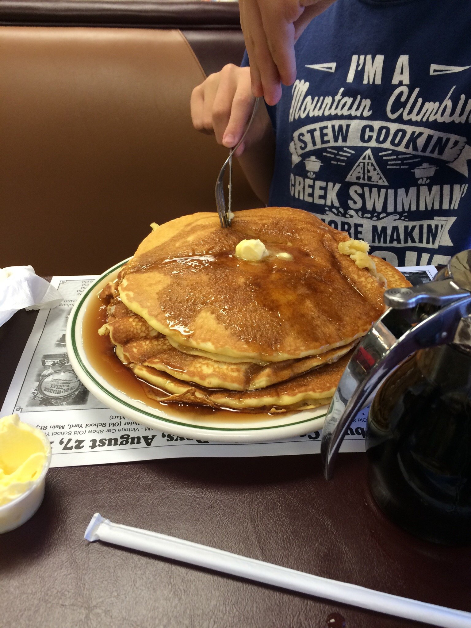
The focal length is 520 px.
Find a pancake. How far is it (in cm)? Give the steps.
Location: (245, 310)
Opposite edges: (99, 330), (408, 285)
Apparent span = √((408 − 99)² + (330 − 285)²) = 312 px
Actual span ≈ 23.1 cm
Depth = focal length × actual span / apparent span = 520 × 23.1 / 312 = 38.5 cm
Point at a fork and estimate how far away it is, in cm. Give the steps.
Location: (219, 182)
Opposite edges: (221, 226), (255, 98)
Apparent span = √((255 − 221)² + (226 − 98)²) = 132 px
Actual span ≈ 11.9 cm
Depth = focal length × actual span / apparent span = 520 × 11.9 / 132 = 46.9 cm
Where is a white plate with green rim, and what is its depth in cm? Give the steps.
Location: (175, 416)
Opposite edges: (66, 343), (318, 429)
Apparent span = √((318 − 66)² + (429 − 343)²) = 266 px
Actual span ≈ 17.4 cm
Depth = focal length × actual span / apparent span = 520 × 17.4 / 266 = 34.0 cm
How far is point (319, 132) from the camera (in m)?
0.609
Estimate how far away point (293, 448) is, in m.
0.352
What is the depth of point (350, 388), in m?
0.252
